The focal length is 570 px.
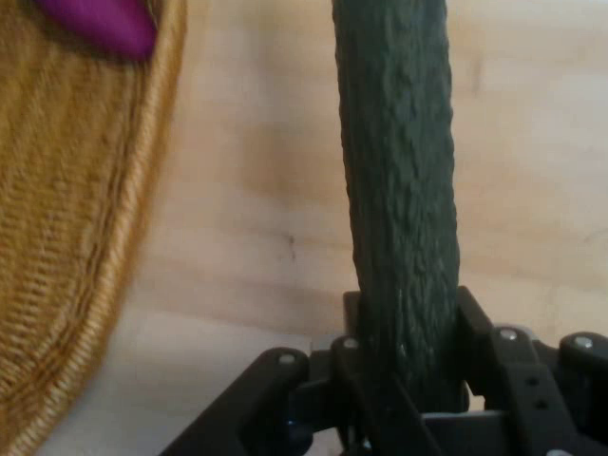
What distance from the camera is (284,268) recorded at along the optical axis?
304 mm

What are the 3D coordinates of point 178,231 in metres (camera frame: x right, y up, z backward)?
(-0.068, -0.002, -0.309)

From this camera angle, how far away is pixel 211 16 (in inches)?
13.05

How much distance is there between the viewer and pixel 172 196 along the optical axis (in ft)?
1.027

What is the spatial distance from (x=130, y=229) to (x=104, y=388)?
104 mm

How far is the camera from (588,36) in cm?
31.2

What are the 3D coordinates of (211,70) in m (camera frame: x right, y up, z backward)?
(-0.053, 0.089, -0.327)

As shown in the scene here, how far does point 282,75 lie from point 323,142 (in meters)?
0.047

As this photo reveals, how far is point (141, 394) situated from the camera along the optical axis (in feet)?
0.957

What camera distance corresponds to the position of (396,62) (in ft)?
0.462

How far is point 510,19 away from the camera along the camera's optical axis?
317 mm

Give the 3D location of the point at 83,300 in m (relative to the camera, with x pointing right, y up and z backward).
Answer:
(-0.111, -0.037, -0.291)

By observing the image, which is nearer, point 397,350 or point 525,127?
point 397,350

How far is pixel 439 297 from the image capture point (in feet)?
0.497

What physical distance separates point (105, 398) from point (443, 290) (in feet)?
0.679

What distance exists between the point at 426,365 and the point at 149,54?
0.769ft

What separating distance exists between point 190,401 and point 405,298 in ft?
0.586

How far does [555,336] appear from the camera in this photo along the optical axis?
284 mm

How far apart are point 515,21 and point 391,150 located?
0.711ft

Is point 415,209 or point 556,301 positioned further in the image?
point 556,301

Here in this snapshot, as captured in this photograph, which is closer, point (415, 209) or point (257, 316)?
point (415, 209)
